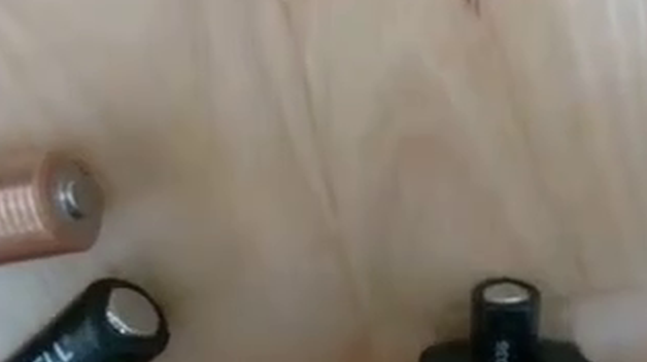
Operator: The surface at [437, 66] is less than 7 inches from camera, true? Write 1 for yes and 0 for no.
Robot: 1
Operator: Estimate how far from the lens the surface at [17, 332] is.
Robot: Its depth is about 3.9 inches.
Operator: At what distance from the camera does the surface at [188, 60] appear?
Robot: The camera is 3.2 inches from the surface at [188, 60].
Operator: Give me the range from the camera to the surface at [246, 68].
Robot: About 3.2 inches.
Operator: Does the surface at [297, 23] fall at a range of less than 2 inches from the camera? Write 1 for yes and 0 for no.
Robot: 0
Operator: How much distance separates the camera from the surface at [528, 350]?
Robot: I'd say 3.4 inches.
